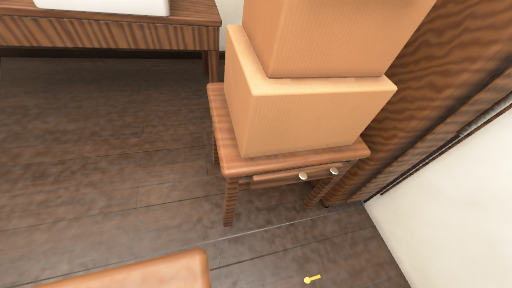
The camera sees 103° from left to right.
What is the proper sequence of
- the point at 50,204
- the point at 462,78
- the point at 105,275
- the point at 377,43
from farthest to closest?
the point at 50,204, the point at 462,78, the point at 377,43, the point at 105,275

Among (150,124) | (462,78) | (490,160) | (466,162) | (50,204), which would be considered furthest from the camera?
(150,124)

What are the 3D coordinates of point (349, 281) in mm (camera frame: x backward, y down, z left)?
(-1075, 724, -493)

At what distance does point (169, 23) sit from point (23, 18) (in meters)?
0.60

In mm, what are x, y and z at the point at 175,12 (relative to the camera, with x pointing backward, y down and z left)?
(-1062, -684, 419)

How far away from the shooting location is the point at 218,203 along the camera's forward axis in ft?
4.02

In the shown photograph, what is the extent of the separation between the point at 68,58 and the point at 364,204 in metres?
2.72

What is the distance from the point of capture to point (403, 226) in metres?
1.11

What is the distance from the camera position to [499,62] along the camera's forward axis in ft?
1.75

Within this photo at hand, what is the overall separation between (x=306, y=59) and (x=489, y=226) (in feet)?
3.15

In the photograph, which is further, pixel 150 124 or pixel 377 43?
pixel 150 124

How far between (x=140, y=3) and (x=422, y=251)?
5.965ft

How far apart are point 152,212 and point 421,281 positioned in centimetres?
146.4

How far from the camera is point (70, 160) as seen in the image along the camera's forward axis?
4.092 feet

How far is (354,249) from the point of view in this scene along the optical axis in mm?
1182

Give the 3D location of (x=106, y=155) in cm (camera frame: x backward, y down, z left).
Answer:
(-130.5, 7.4, 95.6)

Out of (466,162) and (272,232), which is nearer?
(466,162)

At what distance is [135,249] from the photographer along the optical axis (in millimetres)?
1015

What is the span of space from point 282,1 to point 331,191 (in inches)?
40.17

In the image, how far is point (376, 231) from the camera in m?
1.27

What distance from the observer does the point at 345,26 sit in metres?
0.46

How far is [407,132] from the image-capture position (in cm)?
72.5

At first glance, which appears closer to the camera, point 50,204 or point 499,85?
point 499,85
